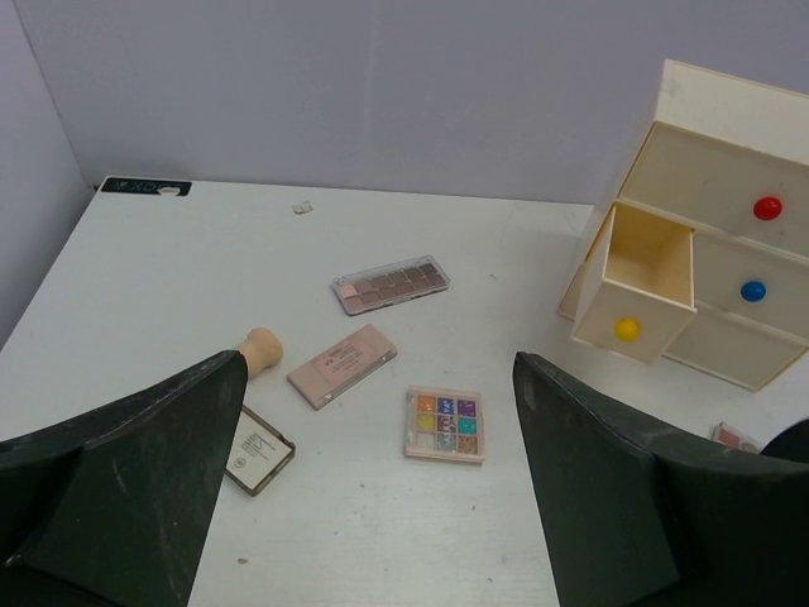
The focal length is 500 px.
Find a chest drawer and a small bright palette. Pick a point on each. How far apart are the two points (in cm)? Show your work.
Chest drawer: at (698, 177), depth: about 42.2 cm
Small bright palette: at (445, 417), depth: about 46.3 cm
Offset across the image: about 30.3 cm
Depth offset = 46.3 - 42.2 = 4.1 cm
Total distance = sqrt(offset across the image^2 + depth offset^2) = sqrt(30.3^2 + 4.1^2) = 30.6 cm
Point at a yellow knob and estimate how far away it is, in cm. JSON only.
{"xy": [627, 329], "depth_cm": 40.6}
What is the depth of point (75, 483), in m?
0.073
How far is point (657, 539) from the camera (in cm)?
6.8
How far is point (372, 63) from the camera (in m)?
0.589
